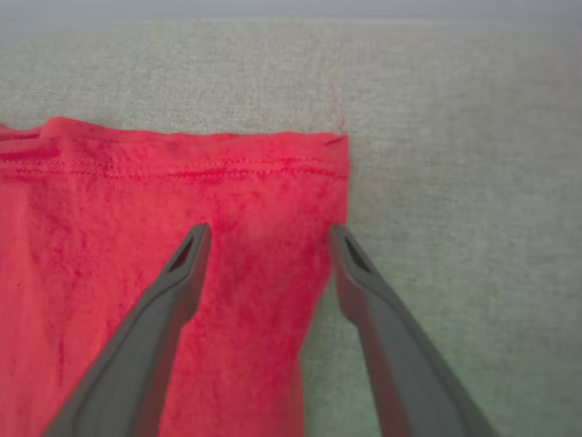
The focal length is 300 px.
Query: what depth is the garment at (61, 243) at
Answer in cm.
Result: Estimated at 12.3 centimeters.
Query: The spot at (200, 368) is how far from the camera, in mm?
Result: I'd say 110 millimeters.
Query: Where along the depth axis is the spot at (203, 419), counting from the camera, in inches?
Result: 4.2 inches or so.
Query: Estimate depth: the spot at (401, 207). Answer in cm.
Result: Depth: 12.6 centimeters.
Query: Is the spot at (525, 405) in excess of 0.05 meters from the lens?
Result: Yes
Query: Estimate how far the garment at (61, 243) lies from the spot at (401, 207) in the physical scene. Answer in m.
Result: 0.148 meters or so.
